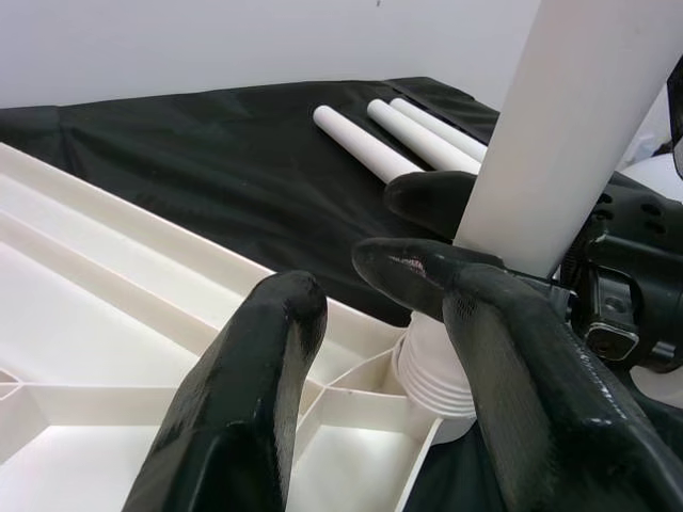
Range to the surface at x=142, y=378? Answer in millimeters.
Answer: 206mm.
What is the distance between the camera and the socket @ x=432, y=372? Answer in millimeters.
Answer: 175mm.
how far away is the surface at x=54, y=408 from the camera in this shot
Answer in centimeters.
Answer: 19.4cm.
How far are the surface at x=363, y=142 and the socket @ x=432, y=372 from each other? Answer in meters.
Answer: 0.286m.
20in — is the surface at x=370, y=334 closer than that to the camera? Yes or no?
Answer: Yes.
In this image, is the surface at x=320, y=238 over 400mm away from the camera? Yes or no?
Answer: No.
